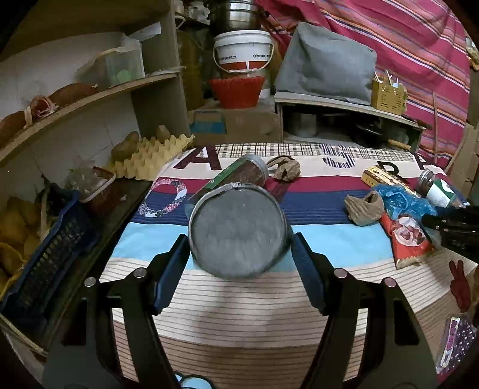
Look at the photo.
Looking at the round metal can at (238, 230), how wide is it, in centimeters? Roughly is fine.
~6 cm
Find the depth of the round metal can at (238, 230). Use centimeters. Roughly is fine.
~10 cm
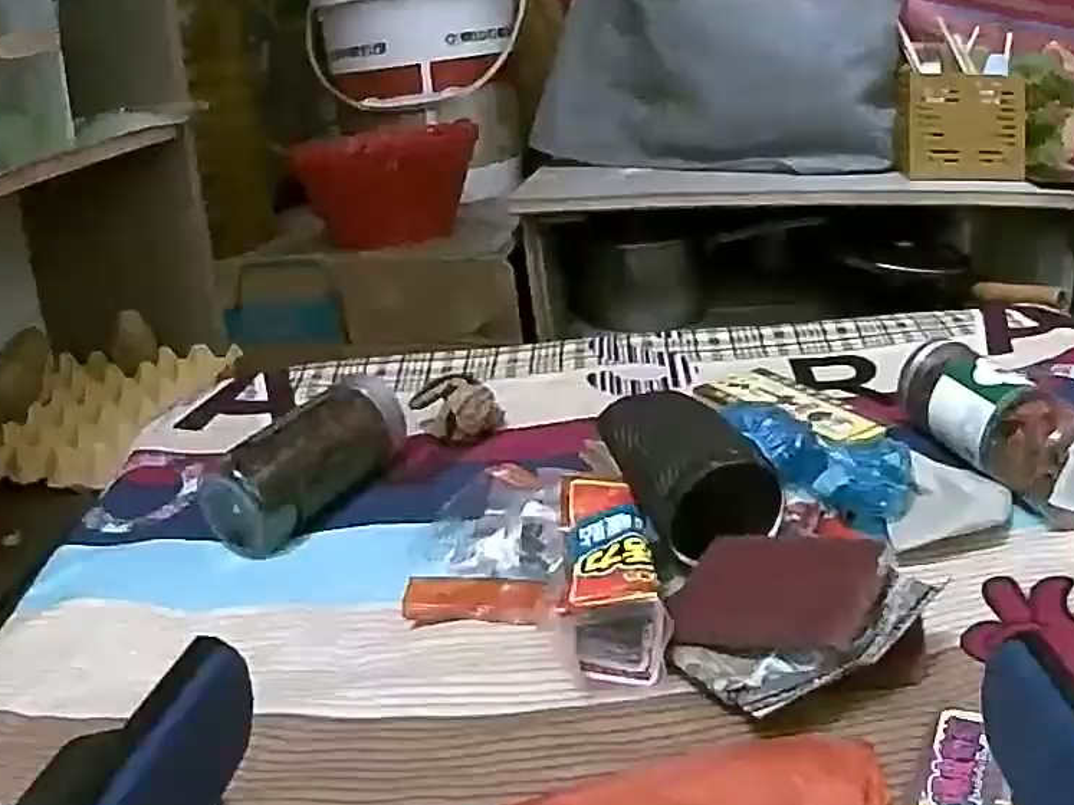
Looking at the black cylinder at (702, 483), how wide is it, in centimeters? Roughly is fine.
~5 cm
Find the depth of the black cylinder at (702, 483). Use centimeters. Roughly is fine.
~38 cm
